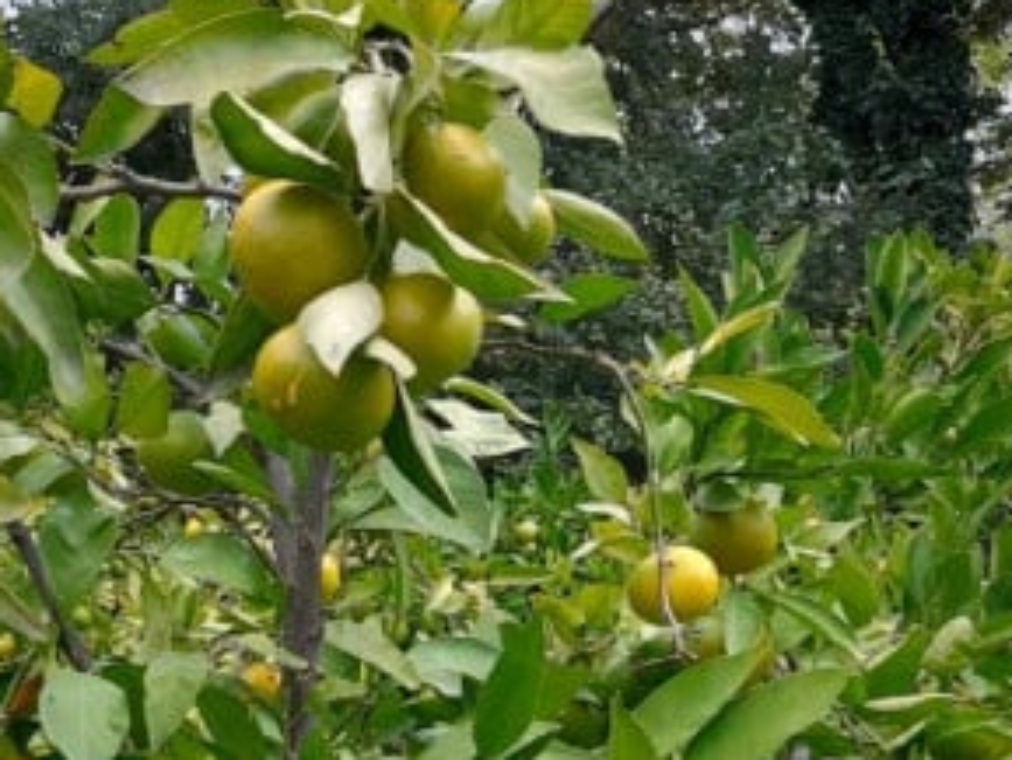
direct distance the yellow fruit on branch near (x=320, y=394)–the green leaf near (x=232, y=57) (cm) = 15.0
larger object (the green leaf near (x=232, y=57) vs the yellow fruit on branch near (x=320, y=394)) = green leaf
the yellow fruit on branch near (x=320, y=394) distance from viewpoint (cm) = 77.5
